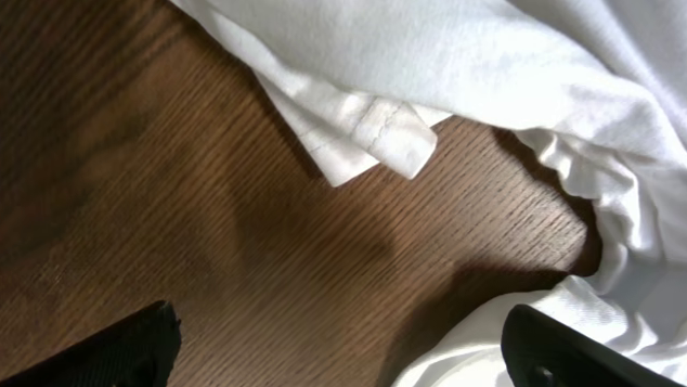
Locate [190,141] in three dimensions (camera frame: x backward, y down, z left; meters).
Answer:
(-0.124, -0.018, 0.054)

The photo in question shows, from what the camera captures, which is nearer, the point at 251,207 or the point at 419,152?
the point at 419,152

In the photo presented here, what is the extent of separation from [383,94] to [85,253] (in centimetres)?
12.7

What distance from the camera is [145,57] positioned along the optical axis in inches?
4.64

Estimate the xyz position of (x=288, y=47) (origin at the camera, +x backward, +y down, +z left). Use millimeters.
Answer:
(-84, -35, 13)

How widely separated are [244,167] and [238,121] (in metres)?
0.02

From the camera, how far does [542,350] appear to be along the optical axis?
0.08m

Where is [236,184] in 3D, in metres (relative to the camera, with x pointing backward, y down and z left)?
(-0.127, -0.003, 0.039)

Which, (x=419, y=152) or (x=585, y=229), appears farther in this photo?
(x=585, y=229)

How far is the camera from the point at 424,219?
0.13 metres

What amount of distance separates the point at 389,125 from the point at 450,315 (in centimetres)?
8.7

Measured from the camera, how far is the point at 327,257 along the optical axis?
5.24 inches

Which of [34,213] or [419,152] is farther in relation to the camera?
[34,213]

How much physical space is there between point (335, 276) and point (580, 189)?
0.09 m

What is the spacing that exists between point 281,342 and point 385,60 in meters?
0.11

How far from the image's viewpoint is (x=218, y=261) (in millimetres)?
133

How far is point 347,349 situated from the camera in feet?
0.46

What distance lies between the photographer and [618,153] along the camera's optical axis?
10.3cm

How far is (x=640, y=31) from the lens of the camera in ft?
0.29

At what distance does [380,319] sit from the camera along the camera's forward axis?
0.454 feet

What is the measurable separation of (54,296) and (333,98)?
0.444ft
